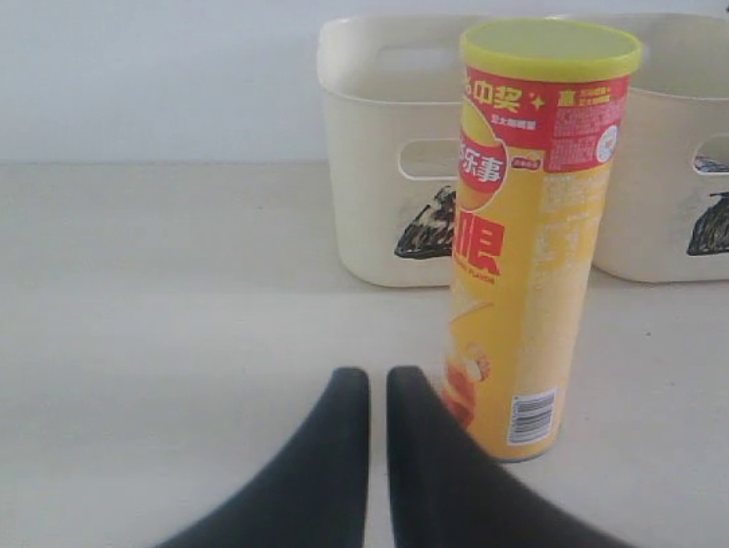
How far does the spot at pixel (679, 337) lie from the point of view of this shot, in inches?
~17.0 in
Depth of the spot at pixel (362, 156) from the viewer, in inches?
~16.5 in
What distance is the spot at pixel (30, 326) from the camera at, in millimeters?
~451 mm
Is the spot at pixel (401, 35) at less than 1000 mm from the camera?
yes
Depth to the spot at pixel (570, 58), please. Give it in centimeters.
~22.5 cm
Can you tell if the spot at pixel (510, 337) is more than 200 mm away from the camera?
yes
